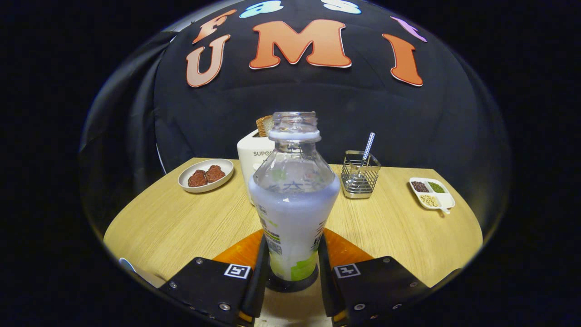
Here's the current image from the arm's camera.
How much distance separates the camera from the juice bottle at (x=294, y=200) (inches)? Its depth is about 2.9 in.
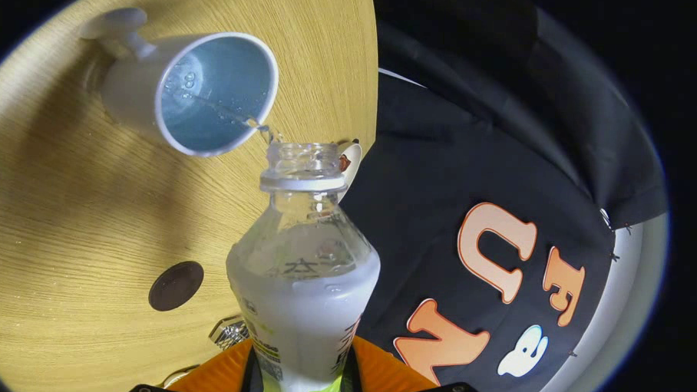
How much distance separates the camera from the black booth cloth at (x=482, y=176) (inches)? Its depth is about 32.0 in.
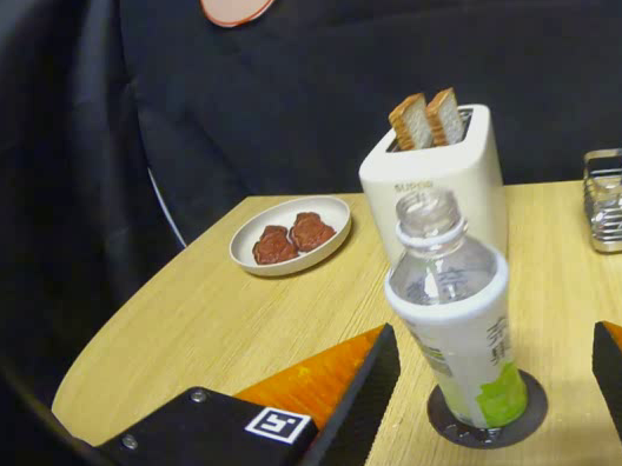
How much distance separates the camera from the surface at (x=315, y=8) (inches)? Its depth is about 21.8 in.
